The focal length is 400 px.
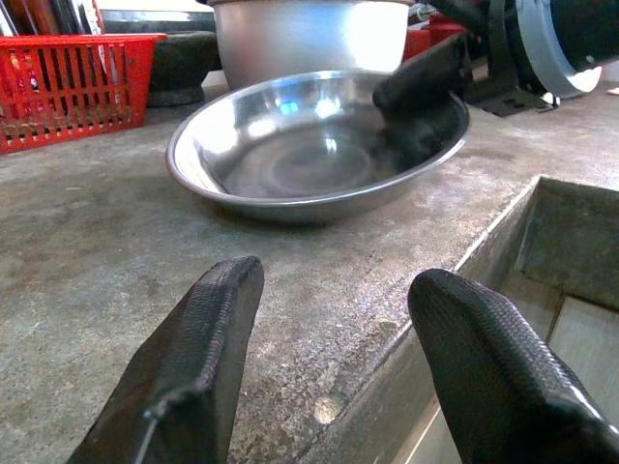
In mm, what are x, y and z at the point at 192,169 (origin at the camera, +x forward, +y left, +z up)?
(208, 64, 32)

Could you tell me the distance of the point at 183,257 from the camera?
0.559ft

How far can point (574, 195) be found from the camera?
247 mm

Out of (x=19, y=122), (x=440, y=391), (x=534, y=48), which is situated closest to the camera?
(x=440, y=391)

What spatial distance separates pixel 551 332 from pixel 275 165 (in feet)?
0.830

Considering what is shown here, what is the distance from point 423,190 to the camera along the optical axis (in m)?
0.234

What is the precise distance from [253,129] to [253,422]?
20.7 centimetres

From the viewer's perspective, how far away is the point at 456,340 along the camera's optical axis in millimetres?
79

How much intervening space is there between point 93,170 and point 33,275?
0.143m

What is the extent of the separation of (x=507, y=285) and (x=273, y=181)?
19.4 cm

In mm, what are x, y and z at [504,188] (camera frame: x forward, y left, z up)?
(238, -116, 25)

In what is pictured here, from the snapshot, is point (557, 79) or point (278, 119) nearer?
point (557, 79)

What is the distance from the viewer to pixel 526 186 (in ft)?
0.798

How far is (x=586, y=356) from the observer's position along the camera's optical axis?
12.11 inches

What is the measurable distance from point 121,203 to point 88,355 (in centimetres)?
12.6

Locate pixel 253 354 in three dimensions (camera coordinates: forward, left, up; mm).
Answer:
(120, 18, -38)

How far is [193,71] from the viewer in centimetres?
50.9

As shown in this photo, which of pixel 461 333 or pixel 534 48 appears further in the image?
pixel 534 48

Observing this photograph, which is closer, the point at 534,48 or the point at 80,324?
the point at 80,324

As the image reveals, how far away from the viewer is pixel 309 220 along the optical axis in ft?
0.603

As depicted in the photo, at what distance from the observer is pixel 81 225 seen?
200 millimetres

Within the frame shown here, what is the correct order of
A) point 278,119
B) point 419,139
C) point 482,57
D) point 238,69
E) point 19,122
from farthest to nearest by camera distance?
point 238,69 > point 19,122 > point 278,119 > point 419,139 > point 482,57

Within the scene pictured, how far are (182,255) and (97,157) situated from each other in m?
0.191
